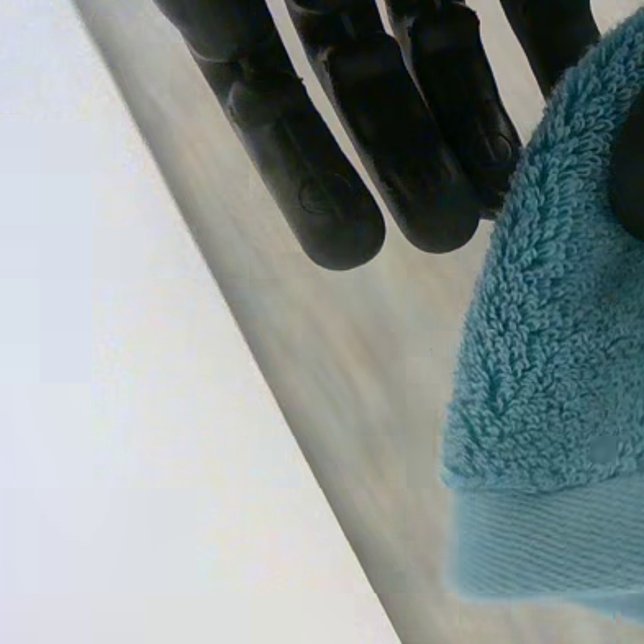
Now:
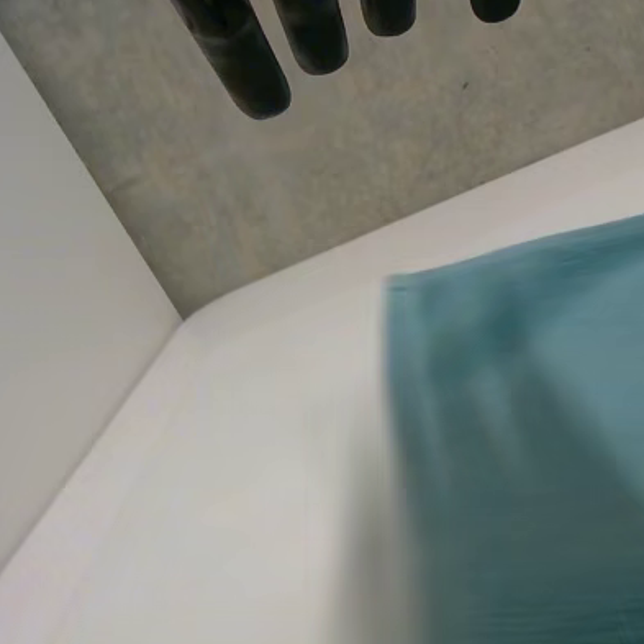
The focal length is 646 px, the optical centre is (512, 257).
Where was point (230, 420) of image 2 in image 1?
out of view
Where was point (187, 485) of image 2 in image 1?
out of view
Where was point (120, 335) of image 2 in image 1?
out of view
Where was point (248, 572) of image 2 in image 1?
out of view
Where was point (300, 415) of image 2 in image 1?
out of view
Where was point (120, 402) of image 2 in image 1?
out of view
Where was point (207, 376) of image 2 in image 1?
out of view
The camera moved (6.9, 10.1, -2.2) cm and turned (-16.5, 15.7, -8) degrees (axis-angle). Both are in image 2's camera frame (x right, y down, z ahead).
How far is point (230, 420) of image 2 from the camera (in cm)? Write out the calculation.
Match in image 1: out of view, so can't triangulate
Depth by eye ≈ 39.6 cm
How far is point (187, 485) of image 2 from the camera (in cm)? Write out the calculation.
Match in image 1: out of view, so can't triangulate
Depth by eye ≈ 34.4 cm
